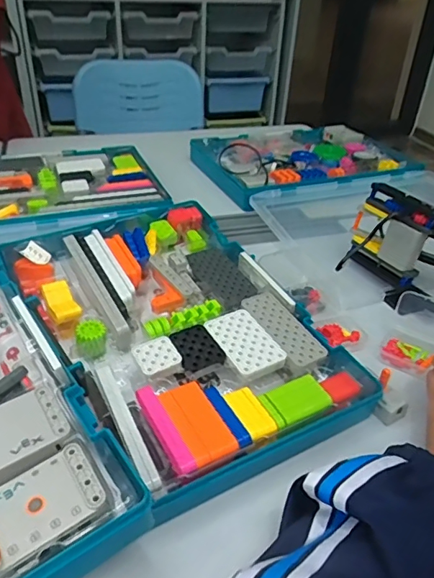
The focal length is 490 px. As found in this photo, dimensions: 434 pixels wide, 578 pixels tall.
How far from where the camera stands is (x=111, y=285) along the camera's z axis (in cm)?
51.0

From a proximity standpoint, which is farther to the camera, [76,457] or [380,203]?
[380,203]

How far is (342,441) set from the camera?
0.435 meters

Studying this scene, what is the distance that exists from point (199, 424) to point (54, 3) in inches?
73.09

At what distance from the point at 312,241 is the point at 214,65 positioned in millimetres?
1643

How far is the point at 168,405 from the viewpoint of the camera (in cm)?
39.9

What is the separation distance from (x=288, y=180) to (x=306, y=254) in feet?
0.620

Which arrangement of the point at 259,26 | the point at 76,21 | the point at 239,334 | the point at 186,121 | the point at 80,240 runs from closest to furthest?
the point at 239,334 → the point at 80,240 → the point at 186,121 → the point at 76,21 → the point at 259,26

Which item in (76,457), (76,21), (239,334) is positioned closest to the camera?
(76,457)

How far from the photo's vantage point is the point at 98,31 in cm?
186.8

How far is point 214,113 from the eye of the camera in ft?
7.180

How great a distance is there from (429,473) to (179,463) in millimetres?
178

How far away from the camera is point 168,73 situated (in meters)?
1.454

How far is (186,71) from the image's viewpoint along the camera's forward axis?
1.445m

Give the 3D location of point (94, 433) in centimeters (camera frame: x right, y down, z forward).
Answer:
(-8.2, 9.7, 32.8)

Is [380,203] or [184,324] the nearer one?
[184,324]

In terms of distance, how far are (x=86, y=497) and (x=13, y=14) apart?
6.202ft

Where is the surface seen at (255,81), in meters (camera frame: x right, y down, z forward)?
(0.170, -0.909, 2.155)

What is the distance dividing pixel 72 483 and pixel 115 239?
1.074ft

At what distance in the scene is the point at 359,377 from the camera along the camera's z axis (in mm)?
454

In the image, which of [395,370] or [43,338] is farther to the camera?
[395,370]

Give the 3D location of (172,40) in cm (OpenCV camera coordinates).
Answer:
(-18.1, -100.6, 198.8)

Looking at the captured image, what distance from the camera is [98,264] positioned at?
0.536m
